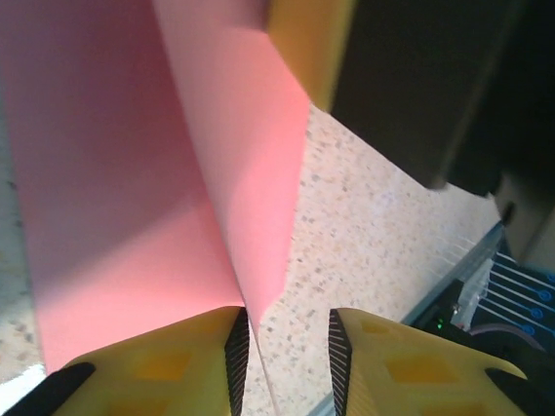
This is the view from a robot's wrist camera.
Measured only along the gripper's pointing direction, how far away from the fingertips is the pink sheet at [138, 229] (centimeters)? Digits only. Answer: 1.8
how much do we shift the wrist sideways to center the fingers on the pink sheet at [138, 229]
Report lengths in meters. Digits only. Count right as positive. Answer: -0.041
